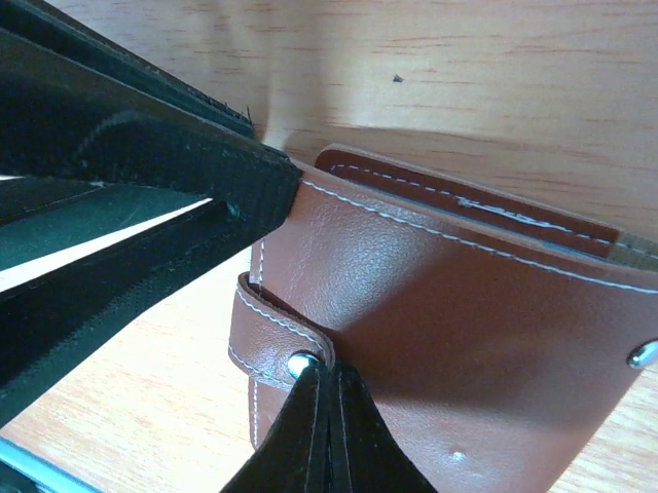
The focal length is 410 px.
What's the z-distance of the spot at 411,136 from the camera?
0.079 m
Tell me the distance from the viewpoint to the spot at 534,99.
0.068 m
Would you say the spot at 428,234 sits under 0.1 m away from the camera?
yes
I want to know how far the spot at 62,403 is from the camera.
0.229 m
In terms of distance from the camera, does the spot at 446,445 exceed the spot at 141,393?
no
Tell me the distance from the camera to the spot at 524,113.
0.069 m
